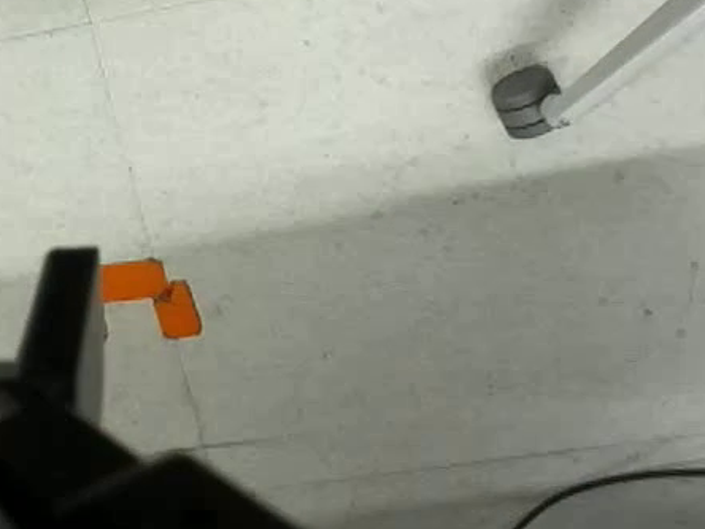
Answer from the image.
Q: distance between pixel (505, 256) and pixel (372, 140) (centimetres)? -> 19.9 centimetres
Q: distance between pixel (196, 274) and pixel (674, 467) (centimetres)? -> 59.8 centimetres
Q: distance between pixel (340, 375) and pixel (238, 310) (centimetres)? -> 14.2 centimetres
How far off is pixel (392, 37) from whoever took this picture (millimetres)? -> 1193 millimetres
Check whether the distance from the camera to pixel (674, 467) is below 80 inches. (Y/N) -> Y
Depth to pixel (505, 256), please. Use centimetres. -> 130.3 centimetres
